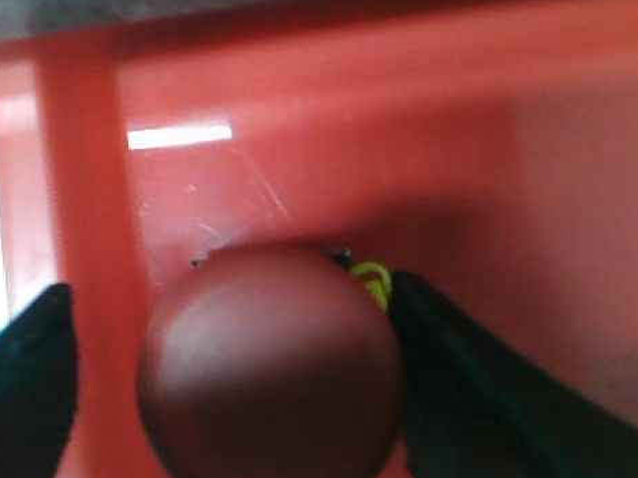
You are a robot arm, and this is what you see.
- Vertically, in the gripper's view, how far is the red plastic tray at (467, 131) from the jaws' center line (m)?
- Up 0.015m
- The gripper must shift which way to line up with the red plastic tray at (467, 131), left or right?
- Right
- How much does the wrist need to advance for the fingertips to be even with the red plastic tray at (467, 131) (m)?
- 0.063m
